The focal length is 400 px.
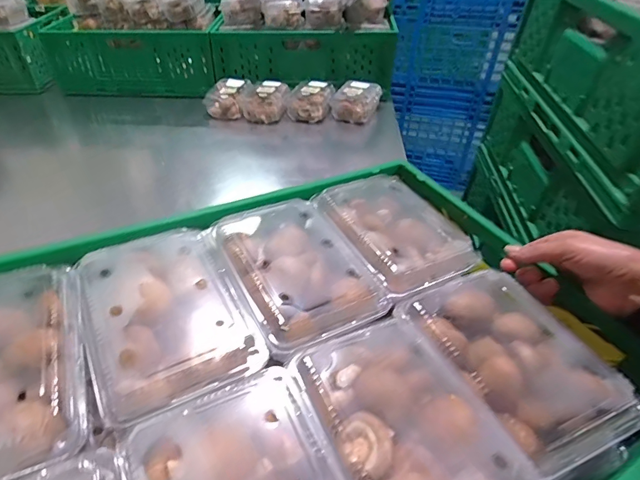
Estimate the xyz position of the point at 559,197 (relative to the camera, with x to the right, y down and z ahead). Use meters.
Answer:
(0.396, -0.071, 0.723)

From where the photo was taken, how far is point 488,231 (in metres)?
0.493

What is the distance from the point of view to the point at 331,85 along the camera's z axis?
1267 mm

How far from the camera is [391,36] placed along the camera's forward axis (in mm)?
1250

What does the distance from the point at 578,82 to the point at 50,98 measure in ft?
5.162

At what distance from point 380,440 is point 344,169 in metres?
1.104

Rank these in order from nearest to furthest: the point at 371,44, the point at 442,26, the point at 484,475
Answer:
the point at 484,475
the point at 371,44
the point at 442,26

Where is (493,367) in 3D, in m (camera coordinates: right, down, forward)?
(0.146, 0.109, 0.362)

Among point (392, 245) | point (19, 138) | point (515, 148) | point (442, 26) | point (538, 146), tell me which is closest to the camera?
point (392, 245)

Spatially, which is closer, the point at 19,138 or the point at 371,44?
the point at 371,44

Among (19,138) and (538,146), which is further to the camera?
(19,138)

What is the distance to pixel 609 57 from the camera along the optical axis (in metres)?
0.647

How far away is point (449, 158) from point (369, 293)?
2.026m

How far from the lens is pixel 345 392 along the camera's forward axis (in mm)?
326

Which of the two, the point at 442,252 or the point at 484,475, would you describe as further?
the point at 442,252

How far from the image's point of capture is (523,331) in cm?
39.6

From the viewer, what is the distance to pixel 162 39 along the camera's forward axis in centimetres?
125.8

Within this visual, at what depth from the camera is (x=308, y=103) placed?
1.218m

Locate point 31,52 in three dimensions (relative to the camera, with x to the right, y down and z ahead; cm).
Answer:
(-100.1, -65.3, 128.3)

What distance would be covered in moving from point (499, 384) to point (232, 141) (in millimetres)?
1122

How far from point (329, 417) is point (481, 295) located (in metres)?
0.213

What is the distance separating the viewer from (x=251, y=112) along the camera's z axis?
1.233 metres

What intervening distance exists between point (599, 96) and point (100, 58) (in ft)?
4.588
